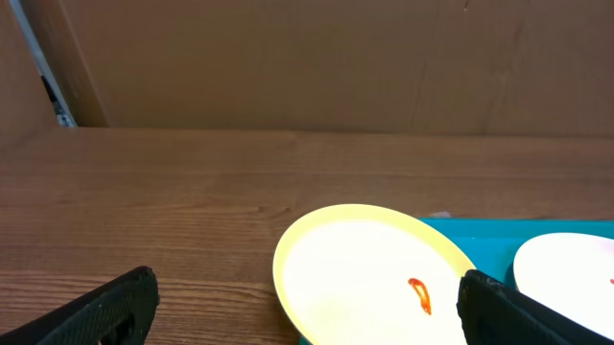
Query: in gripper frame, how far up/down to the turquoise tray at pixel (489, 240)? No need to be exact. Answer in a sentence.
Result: In the gripper's frame, the vertical correction needed to align with the turquoise tray at pixel (489, 240) is 15 cm down.
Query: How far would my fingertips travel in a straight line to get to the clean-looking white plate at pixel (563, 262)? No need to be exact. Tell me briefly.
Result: 34 cm, roughly.
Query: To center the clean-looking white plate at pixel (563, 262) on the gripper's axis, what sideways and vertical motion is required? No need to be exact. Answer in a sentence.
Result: It's 26 cm to the right and 14 cm down in the gripper's frame.
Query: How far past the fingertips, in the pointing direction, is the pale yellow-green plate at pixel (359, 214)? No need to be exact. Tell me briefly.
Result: About 22 cm along the axis.
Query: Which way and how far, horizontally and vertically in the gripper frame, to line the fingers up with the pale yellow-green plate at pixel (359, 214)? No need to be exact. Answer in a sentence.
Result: The sideways and vertical offset from the gripper's axis to the pale yellow-green plate at pixel (359, 214) is 6 cm to the right and 12 cm down.
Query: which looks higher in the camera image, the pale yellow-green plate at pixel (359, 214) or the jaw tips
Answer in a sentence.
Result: In the camera image, the pale yellow-green plate at pixel (359, 214) appears higher than the jaw tips.
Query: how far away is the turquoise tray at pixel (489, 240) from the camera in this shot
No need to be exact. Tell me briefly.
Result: Roughly 34 cm from the viewpoint.
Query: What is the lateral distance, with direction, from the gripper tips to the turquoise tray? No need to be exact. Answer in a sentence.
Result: I'd say 20 cm to the right.
